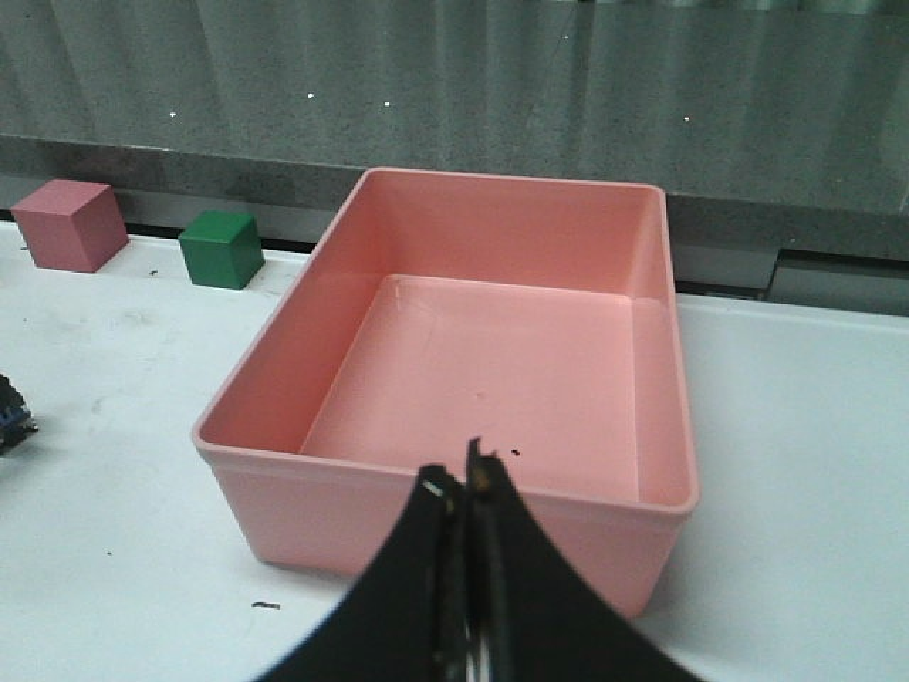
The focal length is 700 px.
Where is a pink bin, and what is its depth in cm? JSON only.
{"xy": [497, 309], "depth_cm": 58.0}
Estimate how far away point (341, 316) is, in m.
0.521
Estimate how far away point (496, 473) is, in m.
0.106
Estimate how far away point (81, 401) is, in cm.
50.7
